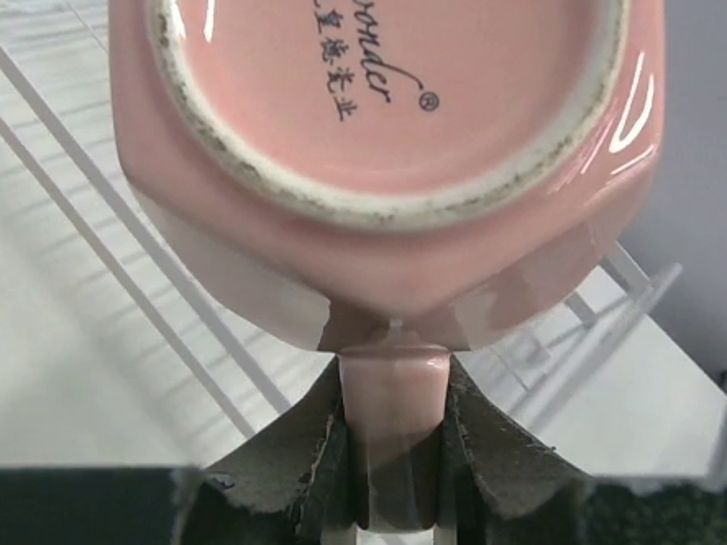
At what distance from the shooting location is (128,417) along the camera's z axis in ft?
1.13

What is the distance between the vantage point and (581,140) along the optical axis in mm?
65

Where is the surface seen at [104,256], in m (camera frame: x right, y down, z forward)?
(-0.151, -0.009, 0.383)

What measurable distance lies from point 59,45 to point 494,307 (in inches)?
17.88

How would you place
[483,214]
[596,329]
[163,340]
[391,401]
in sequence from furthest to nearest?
[596,329] > [163,340] > [391,401] > [483,214]

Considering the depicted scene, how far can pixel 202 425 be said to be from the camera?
36.0cm

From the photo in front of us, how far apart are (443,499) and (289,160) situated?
6.5 centimetres

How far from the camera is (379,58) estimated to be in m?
0.07

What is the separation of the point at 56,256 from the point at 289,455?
0.33m

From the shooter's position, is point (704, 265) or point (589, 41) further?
point (704, 265)

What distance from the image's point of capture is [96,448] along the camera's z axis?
1.085 ft

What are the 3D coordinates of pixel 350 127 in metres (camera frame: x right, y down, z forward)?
(-0.001, -0.015, 0.066)

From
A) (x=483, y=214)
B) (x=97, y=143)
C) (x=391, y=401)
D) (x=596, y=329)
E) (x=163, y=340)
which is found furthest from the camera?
(x=596, y=329)

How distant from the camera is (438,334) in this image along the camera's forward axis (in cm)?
7.9

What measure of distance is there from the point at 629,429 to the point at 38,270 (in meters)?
0.43

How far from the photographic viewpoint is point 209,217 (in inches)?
2.57

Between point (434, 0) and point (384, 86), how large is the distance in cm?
1.1

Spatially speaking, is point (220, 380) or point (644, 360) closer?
point (220, 380)

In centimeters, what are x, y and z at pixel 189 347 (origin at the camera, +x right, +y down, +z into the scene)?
(-10.0, 4.3, 37.8)

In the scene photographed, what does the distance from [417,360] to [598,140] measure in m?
0.04

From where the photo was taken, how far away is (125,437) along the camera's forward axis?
0.34 metres

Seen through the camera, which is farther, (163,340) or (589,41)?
(163,340)

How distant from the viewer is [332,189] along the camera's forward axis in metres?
0.06
